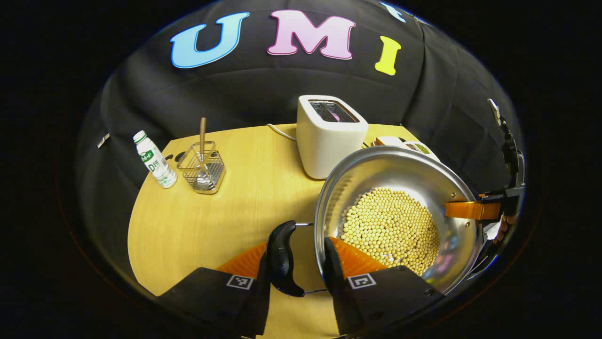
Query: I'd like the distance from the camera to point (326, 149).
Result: Approx. 29.6 cm
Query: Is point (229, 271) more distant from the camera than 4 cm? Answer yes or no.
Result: Yes
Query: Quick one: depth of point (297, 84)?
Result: Approx. 54.7 cm
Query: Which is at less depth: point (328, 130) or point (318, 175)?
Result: Point (328, 130)
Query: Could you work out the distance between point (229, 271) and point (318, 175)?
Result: Approx. 31.8 cm
